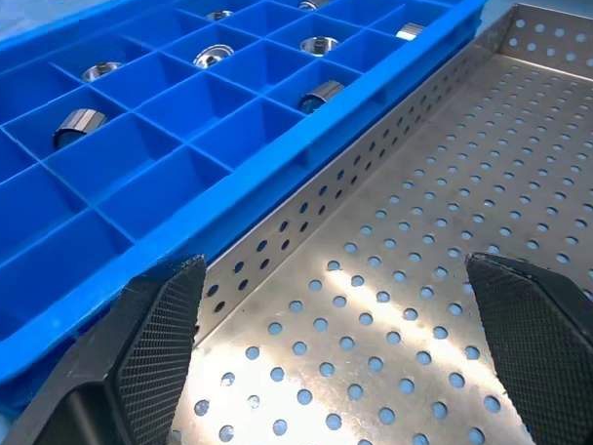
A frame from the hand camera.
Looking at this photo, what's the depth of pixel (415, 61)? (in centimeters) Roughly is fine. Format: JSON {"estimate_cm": 24}
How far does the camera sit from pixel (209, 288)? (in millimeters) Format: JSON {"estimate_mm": 160}
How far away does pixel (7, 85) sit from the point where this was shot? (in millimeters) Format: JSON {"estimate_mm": 261}
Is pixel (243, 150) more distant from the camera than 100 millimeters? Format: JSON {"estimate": true}
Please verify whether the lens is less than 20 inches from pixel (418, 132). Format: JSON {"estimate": true}
